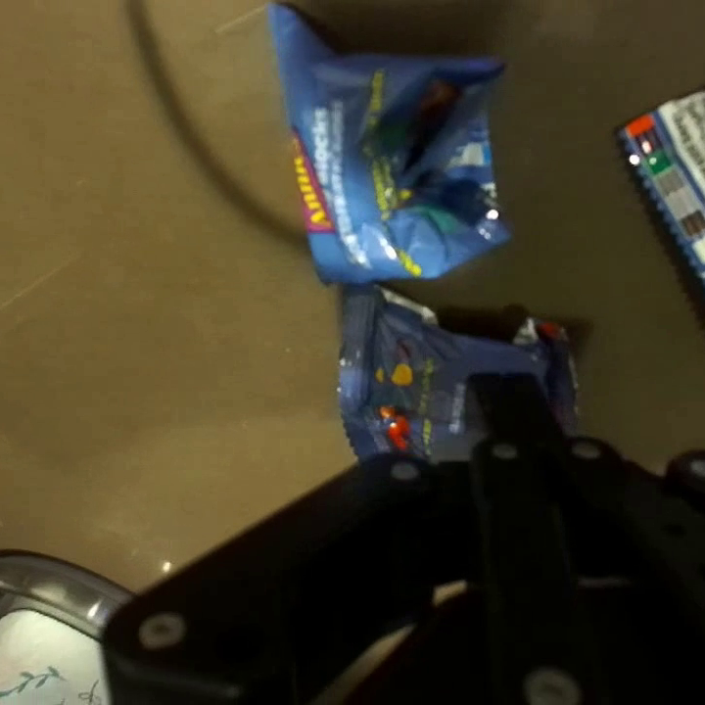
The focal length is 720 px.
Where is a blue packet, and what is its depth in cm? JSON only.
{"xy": [385, 111], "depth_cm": 14.9}
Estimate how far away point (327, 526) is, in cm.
10.6
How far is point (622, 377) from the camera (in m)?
0.20
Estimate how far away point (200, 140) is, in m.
0.19
